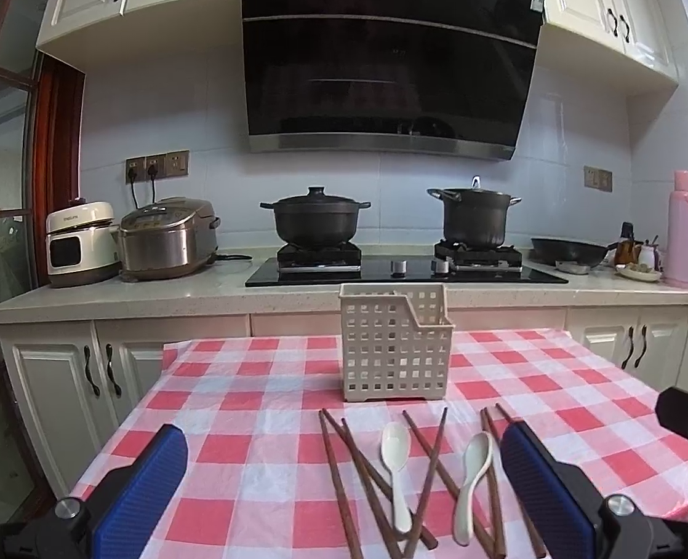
Tell me the distance from the viewpoint to the surface at column 557, row 322. In millimeters, please. Return JSON.
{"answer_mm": 812}
How much farther from the viewer is the surface at column 390, row 235 than the surface at column 208, row 214? In millimeters, please. Return JSON.
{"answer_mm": 267}
Can you tell how far the surface at column 468, row 305 is from the camera? In millimeters, please. Return JSON.
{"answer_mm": 774}
